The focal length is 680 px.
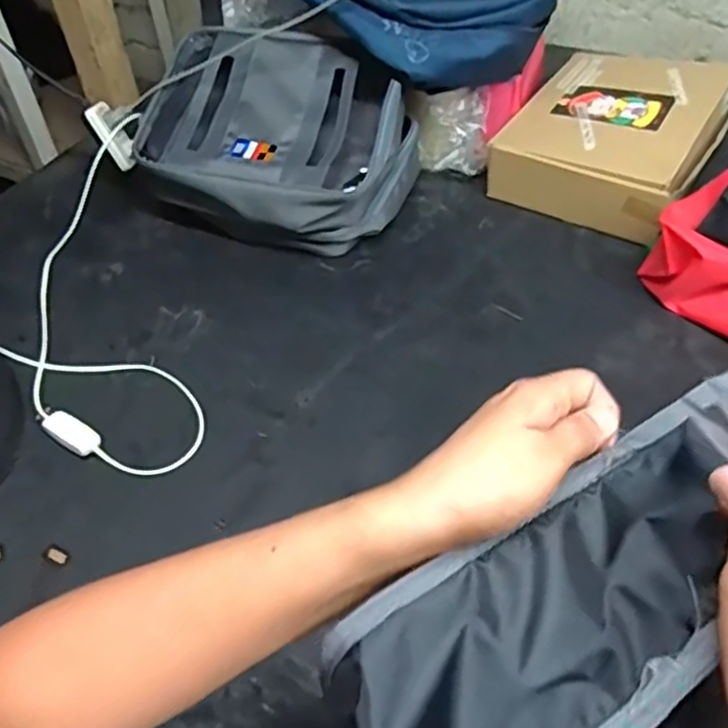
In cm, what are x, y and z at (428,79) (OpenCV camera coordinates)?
(7.2, -31.6, 75.5)

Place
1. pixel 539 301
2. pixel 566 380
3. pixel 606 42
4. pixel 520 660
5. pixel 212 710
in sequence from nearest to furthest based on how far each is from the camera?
1. pixel 520 660
2. pixel 566 380
3. pixel 212 710
4. pixel 539 301
5. pixel 606 42

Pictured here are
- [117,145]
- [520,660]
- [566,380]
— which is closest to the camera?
[520,660]

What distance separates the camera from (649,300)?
2.308ft

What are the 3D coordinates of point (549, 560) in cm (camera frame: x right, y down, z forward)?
(8.0, 8.5, 29.6)

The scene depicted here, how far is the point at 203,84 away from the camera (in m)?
0.791

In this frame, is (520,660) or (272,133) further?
(272,133)

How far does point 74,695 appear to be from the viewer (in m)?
0.279

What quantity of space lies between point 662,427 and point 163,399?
454 mm

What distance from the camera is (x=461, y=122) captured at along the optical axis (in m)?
0.826

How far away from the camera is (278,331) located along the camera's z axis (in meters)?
0.696

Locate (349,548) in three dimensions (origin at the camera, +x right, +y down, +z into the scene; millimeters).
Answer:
(-6, 79, 288)

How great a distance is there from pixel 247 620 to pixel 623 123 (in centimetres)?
72.5

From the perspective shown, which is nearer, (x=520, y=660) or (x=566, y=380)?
(x=520, y=660)

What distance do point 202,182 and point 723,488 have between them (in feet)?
1.977

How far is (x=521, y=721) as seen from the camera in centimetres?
25.4

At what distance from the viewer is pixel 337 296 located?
732 millimetres

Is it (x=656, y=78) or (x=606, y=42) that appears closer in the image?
(x=656, y=78)

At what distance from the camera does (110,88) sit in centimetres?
118.5

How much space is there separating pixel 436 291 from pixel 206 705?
17.99 inches

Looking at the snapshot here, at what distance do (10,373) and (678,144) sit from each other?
73.4cm

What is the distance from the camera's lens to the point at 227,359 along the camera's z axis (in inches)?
26.46

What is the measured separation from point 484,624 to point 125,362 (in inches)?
19.54
